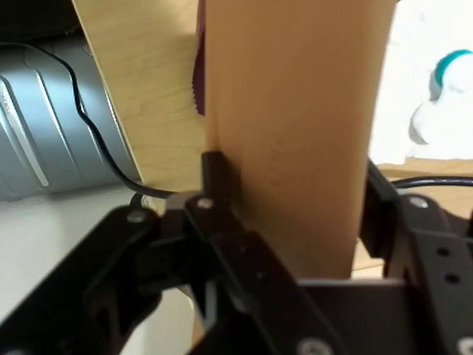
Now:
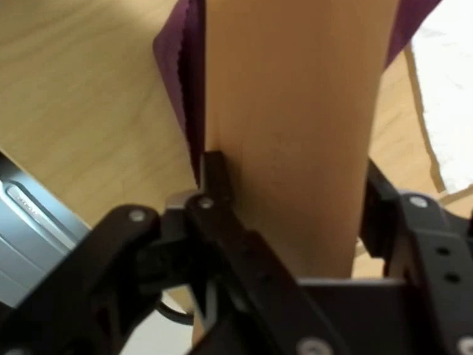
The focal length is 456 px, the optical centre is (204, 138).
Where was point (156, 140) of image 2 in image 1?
[179, 40]
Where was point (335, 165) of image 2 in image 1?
moved
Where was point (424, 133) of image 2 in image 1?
hidden
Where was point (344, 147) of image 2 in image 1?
moved
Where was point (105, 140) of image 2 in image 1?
[146, 25]
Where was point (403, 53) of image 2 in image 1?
hidden
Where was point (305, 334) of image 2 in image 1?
on the gripper
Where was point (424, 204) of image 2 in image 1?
on the gripper
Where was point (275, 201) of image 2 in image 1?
moved
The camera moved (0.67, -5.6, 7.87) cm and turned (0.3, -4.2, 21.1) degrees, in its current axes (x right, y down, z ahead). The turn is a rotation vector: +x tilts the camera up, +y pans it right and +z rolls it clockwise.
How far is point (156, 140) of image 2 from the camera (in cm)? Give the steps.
Match in image 1: (179, 40)
Lens distortion: small
Corrected for the turn = (179, 40) rotated by (-0.3, 4.2, -21.1) degrees = (179, 52)
Parallax in y = 52 - 140 = -88 px
Pixels from centre = 52 - 138 = -86 px
Depth = (focal length · move down - pixels from centre · move ahead) / parallax = (456 · (-5.6) - (-86) · 7.87) / (-88) = (-2553.6 - (-676.82)) / (-88) = -1876.78 / (-88) = 21.3 cm
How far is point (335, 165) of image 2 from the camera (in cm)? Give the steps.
Match in image 1: it moved, so can't triangulate
Depth ≈ 12.7 cm
